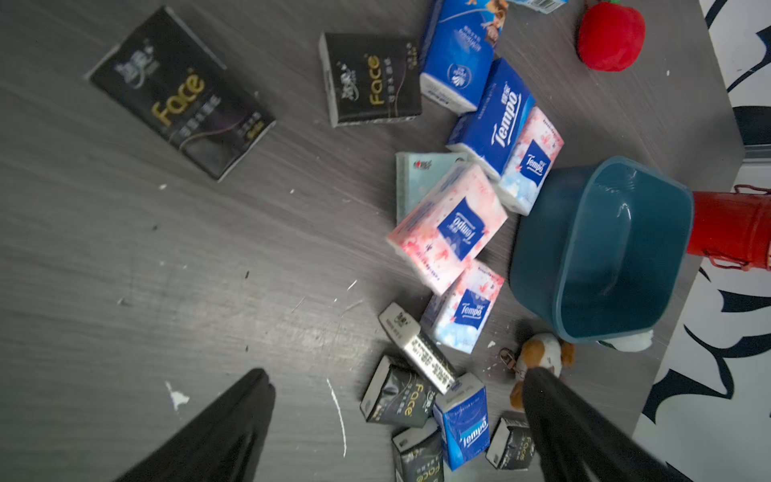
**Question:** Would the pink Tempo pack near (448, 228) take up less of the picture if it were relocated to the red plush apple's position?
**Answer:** yes

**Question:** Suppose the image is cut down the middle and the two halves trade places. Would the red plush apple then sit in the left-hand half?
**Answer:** yes

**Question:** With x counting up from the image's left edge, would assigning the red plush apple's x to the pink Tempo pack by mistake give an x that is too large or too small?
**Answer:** too large

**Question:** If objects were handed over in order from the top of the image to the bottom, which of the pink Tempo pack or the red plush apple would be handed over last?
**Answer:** the pink Tempo pack

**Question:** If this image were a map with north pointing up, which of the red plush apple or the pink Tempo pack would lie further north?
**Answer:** the red plush apple

